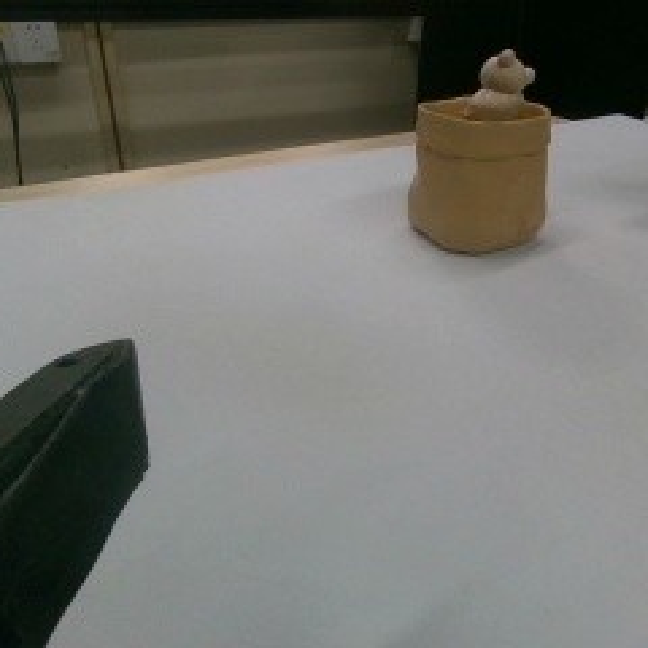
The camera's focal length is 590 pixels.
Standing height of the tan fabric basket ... 7.7 centimeters.
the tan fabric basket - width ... 7.6 centimeters.
